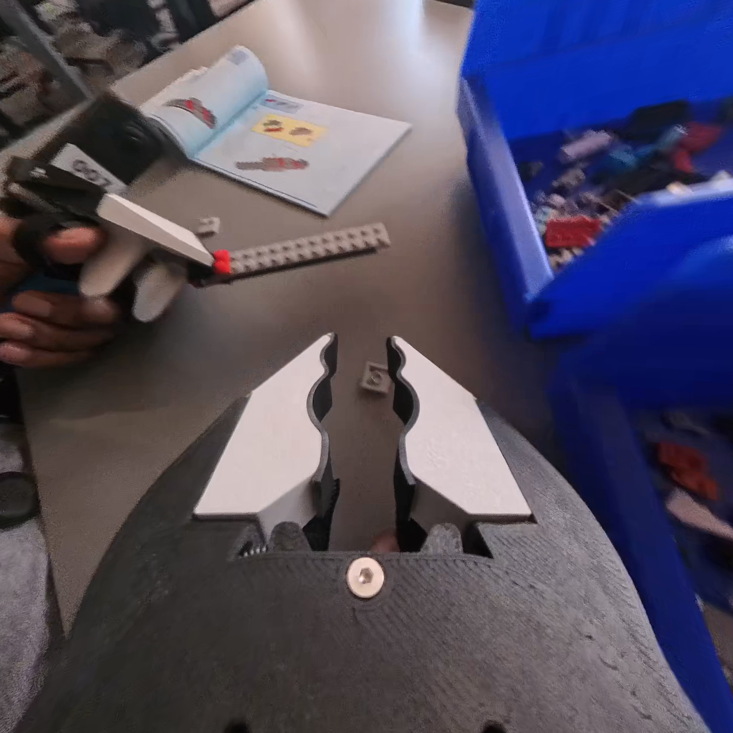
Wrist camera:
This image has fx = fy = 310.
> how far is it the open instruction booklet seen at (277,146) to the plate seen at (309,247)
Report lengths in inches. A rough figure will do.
8
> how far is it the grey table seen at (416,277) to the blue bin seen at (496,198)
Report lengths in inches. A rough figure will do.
3
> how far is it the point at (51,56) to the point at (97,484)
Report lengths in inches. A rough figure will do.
74
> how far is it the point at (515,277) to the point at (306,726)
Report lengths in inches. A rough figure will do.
6
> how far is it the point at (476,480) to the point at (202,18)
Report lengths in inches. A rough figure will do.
56
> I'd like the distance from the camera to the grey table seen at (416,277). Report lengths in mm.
215
